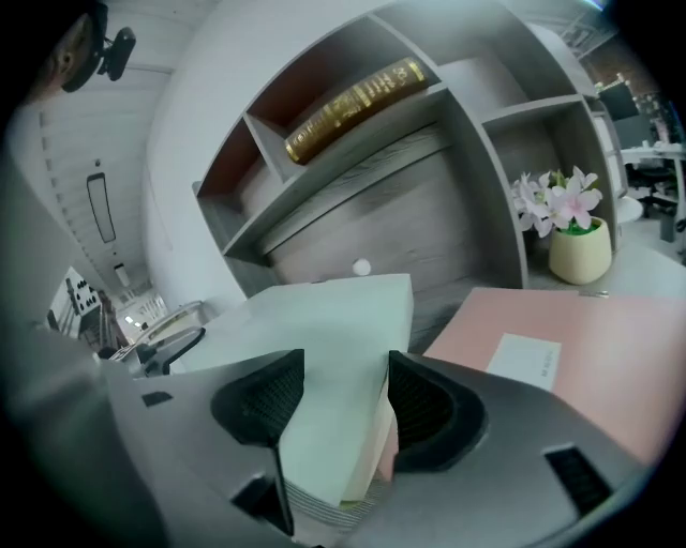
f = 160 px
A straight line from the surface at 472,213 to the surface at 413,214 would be 13 cm long.
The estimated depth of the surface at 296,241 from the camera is 45 cm.
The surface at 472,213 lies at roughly 27 cm from the camera.
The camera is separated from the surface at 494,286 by 25 cm.
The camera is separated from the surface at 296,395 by 8 cm.
